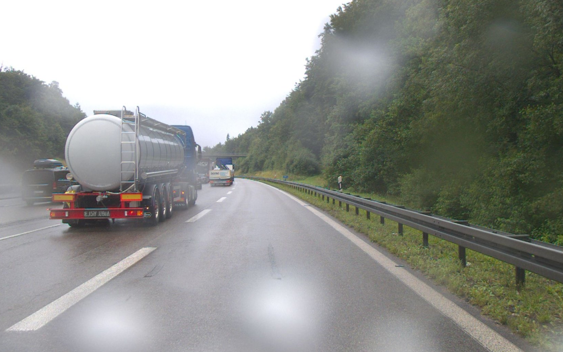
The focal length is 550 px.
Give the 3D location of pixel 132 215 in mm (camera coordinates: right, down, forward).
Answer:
(-3859, 977, 14208)

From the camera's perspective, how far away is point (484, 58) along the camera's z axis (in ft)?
62.4

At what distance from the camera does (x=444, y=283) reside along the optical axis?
756 cm

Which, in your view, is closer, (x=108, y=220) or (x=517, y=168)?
(x=108, y=220)

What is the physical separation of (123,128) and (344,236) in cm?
639

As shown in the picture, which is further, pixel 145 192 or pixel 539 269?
pixel 145 192

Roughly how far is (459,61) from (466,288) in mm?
13710

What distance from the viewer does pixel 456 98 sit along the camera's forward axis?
71.1ft

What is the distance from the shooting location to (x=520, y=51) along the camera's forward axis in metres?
19.5

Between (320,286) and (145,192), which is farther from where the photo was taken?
(145,192)

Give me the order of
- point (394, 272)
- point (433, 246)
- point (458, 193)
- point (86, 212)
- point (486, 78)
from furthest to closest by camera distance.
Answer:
point (458, 193) → point (486, 78) → point (86, 212) → point (433, 246) → point (394, 272)

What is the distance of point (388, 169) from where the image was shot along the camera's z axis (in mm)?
38748

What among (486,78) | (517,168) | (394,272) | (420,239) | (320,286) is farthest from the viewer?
(486,78)

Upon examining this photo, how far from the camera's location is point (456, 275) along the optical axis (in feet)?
25.3

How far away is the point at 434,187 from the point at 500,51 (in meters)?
9.60

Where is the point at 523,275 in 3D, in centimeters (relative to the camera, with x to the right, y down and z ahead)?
(301, 118, 696)

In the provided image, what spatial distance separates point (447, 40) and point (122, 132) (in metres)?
13.8

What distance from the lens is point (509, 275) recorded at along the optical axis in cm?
735

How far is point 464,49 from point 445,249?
34.6 ft

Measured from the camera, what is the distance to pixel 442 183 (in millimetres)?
27339

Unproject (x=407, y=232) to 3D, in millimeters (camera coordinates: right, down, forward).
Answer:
(2854, 1223, 12551)

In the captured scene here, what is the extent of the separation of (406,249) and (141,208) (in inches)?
285

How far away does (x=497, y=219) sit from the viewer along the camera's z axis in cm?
1837
